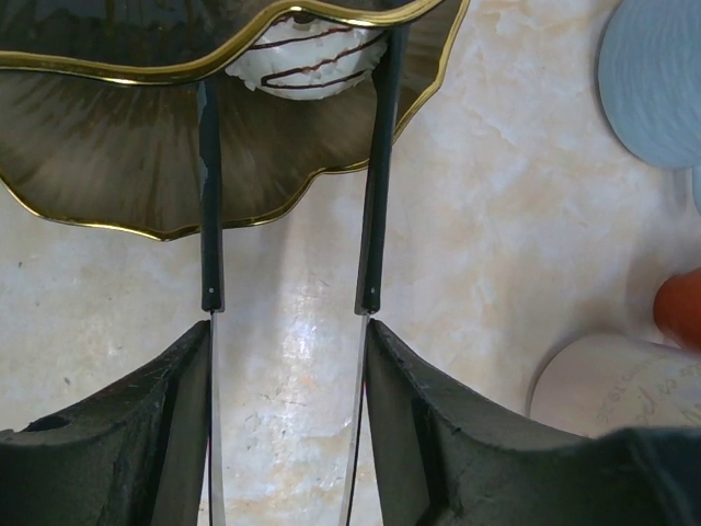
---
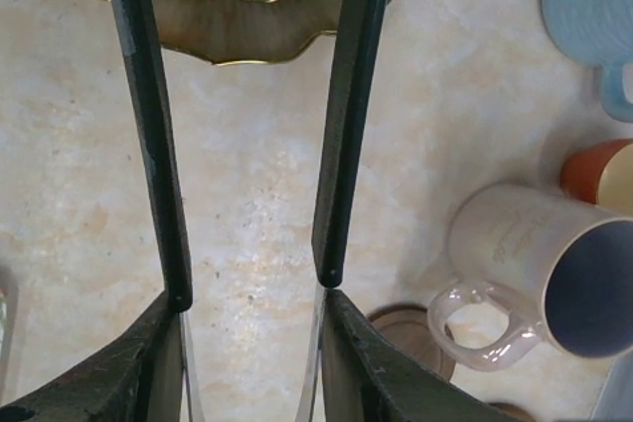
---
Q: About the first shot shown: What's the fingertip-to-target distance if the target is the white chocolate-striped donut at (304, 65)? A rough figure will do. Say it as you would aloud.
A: eight centimetres
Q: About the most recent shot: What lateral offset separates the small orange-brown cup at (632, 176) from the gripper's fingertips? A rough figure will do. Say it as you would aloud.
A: twenty-four centimetres right
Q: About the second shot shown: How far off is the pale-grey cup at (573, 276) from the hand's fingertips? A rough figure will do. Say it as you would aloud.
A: thirty-one centimetres
